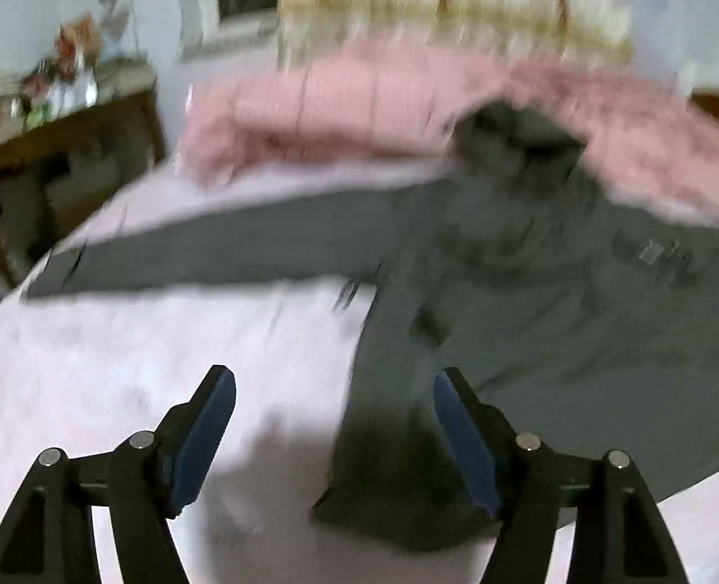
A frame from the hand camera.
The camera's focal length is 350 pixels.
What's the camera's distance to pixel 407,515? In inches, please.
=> About 5.6in
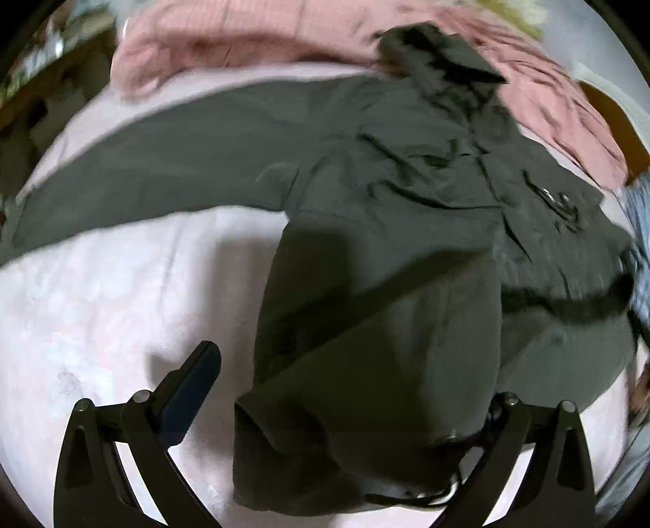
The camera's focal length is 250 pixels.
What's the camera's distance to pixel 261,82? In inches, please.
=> About 9.6in
